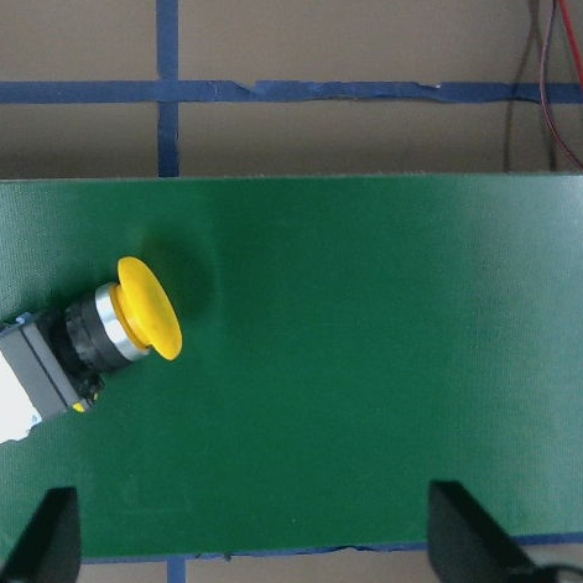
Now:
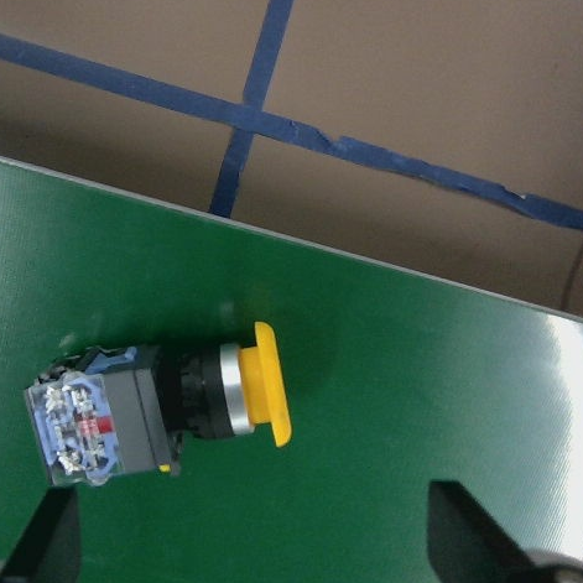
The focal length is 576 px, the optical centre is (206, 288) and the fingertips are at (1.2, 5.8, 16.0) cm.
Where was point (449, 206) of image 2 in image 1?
[373, 114]
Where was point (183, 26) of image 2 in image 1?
[86, 26]
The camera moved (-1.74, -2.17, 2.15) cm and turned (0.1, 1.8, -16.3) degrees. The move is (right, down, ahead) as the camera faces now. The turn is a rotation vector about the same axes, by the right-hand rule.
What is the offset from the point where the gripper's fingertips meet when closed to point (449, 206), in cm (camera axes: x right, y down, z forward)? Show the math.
In image 1: (373, 114)
Lens distortion: small
Without the rotation = (373, 114) rotated by (-0.1, -1.8, 16.3) degrees = (395, 168)
Disparity in x = 395 - 449 = -54 px
Pixels from centre = 395 - 206 = 189 px
Depth = (focal length * move right - pixels from centre * move ahead) / disparity = (576 * (-1.74) - 189 * 2.15) / (-54) = (-1002.24 - 406.35) / (-54) = -1408.59 / (-54) = 26.1 cm
Right of the camera = (x - centre x) * depth / focal length = (449 - 206) * 26.1 / 576 = 11.0 cm
Down from the camera = (y - centre y) * depth / focal length = (206 - 288) * 26.1 / 576 = -3.7 cm
Offset = (right, down, depth) - fingertips = (11.0, -3.7, 26.1) - (1.2, 5.8, 16.0) = (9.8, -9.5, 10.1) cm
Between the fingers? no
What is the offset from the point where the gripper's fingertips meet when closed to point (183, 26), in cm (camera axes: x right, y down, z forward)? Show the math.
In image 1: (86, 26)
Lens distortion: small
Without the rotation = (86, 26) rotated by (-0.1, -1.8, 16.3) degrees = (146, 0)
Disparity in x = 146 - 183 = -37 px
Pixels from centre = 146 - 206 = -60 px
Depth = (focal length * move right - pixels from centre * move ahead) / disparity = (576 * (-1.74) - (-60) * 2.15) / (-37) = (-1002.24 - (-129)) / (-37) = -873.24 / (-37) = 23.6 cm
Right of the camera = (x - centre x) * depth / focal length = (183 - 206) * 23.6 / 576 = -0.9 cm
Down from the camera = (y - centre y) * depth / focal length = (26 - 288) * 23.6 / 576 = -10.7 cm
Offset = (right, down, depth) - fingertips = (-0.9, -10.7, 23.6) - (1.2, 5.8, 16.0) = (-2.1, -16.5, 7.6) cm
Between the fingers? no
